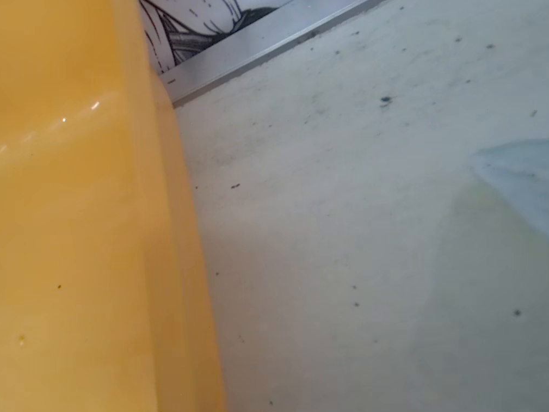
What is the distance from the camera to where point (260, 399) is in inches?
5.06

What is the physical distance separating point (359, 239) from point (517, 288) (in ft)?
0.147

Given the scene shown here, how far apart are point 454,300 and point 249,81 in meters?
0.116

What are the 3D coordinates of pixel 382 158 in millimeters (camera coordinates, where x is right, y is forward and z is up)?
(38, 157, 16)

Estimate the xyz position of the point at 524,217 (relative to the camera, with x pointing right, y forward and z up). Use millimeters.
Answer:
(74, 141, -4)

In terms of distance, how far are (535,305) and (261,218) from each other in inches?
3.40

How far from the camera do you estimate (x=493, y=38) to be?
167 millimetres

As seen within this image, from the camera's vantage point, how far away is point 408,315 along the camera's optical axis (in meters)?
0.135

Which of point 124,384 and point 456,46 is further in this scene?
point 456,46

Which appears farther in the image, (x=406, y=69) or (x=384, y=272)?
(x=406, y=69)

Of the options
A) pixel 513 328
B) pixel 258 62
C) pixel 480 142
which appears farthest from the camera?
pixel 258 62

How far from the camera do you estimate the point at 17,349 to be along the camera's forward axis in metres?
0.144

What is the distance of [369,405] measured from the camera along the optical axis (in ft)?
0.411

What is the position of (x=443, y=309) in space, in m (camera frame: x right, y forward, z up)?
(0.051, 0.135, -0.032)

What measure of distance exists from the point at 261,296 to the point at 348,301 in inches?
1.18

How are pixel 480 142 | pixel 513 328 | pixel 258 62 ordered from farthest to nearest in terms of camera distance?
pixel 258 62 → pixel 480 142 → pixel 513 328

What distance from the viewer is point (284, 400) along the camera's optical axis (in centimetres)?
12.8

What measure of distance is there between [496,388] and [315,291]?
54mm

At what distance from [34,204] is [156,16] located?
0.361 ft

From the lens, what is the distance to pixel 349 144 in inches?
6.39

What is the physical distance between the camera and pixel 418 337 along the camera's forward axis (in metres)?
0.132

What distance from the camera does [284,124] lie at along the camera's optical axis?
17.0 cm

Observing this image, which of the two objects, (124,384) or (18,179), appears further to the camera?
(18,179)
